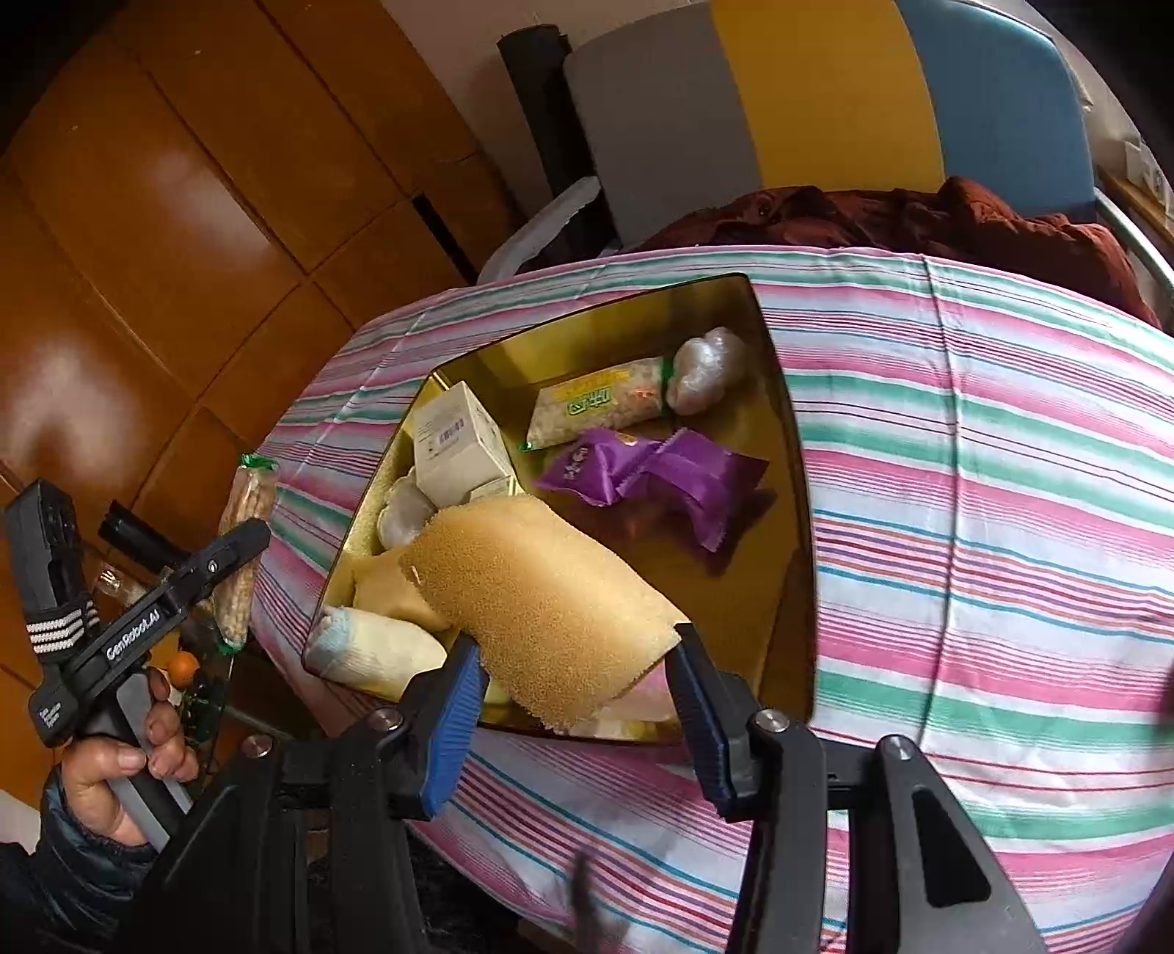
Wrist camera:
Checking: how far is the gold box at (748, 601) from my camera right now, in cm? 20.0 cm.
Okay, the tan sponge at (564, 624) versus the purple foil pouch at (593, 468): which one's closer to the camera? the tan sponge
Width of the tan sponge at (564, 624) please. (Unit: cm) Best guess: 4.0 cm.
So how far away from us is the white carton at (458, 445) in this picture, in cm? About 27.2 cm.
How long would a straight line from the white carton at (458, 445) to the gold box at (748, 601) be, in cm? Roughly 19.0 cm.
